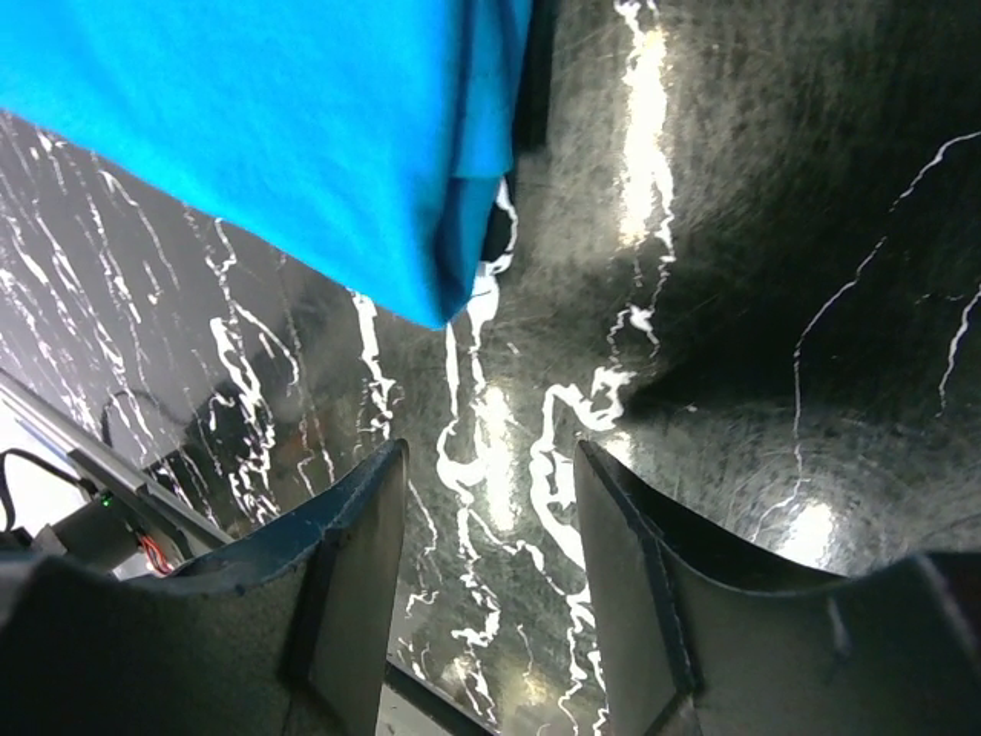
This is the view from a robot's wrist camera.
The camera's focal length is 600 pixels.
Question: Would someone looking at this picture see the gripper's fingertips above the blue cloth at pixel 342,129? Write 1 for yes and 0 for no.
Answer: 0.

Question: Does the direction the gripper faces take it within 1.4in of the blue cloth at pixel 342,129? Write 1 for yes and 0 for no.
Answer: 0

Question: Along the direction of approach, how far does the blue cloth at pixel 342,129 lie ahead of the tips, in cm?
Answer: About 4.0cm, forward only.

